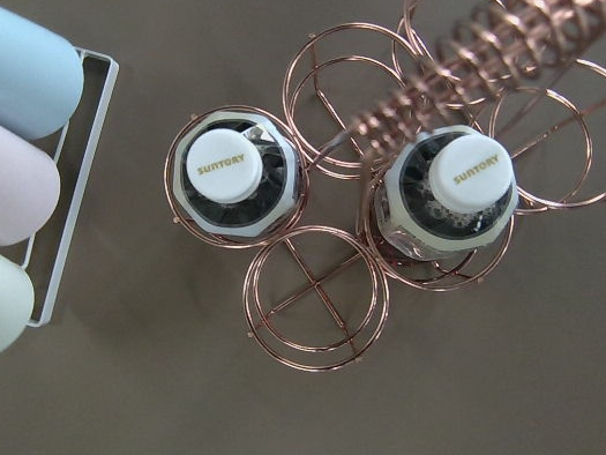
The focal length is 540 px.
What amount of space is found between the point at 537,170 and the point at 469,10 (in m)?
0.137

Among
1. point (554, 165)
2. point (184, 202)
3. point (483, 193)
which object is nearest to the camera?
point (483, 193)

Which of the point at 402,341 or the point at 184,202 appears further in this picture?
the point at 402,341

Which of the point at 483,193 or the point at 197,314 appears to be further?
the point at 197,314

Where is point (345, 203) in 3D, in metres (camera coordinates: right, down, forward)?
(0.035, -0.019, 0.439)

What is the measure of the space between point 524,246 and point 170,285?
289 millimetres

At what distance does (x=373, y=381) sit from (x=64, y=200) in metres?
0.298

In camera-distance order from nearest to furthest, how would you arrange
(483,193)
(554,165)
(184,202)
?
(483,193) < (184,202) < (554,165)

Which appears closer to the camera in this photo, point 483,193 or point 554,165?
point 483,193

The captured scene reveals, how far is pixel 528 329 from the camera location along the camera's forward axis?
0.429 m

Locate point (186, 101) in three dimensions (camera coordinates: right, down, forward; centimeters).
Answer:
(-9.8, -10.6, 44.7)

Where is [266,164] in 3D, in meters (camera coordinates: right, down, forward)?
(-0.019, -0.032, 0.274)

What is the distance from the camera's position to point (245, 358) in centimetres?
44.6

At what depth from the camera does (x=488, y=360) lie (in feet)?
1.414

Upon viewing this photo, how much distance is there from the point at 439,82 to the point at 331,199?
18.8cm

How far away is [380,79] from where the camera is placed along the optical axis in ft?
1.430

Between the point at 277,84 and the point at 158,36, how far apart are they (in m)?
0.109

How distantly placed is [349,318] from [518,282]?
0.448ft

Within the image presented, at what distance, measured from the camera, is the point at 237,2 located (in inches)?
17.46

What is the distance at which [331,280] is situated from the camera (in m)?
0.440

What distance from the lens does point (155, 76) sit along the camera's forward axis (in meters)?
0.449

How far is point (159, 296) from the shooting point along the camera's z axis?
45.0 centimetres

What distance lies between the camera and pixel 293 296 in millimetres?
442
